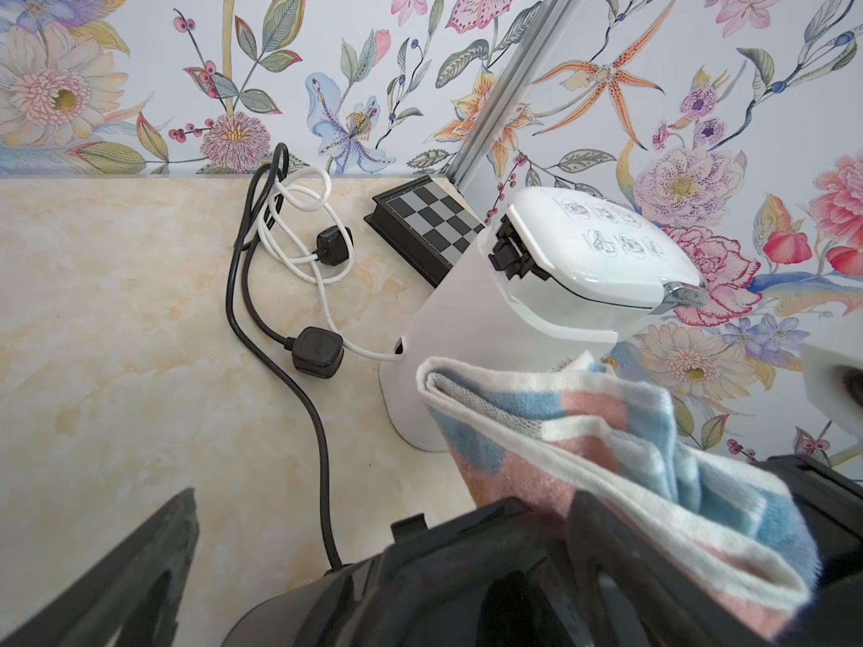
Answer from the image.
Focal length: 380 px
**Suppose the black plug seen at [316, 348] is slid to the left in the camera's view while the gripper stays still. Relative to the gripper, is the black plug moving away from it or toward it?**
away from it

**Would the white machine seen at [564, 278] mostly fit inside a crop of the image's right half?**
yes

